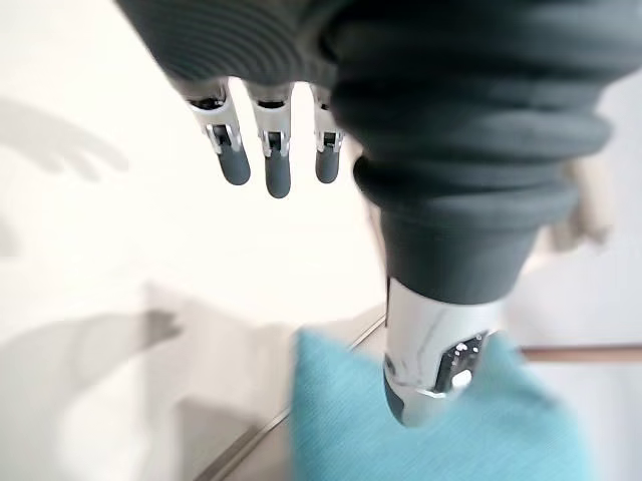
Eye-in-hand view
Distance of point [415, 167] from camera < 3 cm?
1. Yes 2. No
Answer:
2. No
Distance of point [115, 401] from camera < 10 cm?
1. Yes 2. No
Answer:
2. No
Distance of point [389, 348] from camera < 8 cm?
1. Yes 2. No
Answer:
2. No
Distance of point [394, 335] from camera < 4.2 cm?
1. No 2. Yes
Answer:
1. No
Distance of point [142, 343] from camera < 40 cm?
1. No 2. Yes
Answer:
2. Yes
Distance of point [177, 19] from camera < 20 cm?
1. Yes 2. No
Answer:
1. Yes
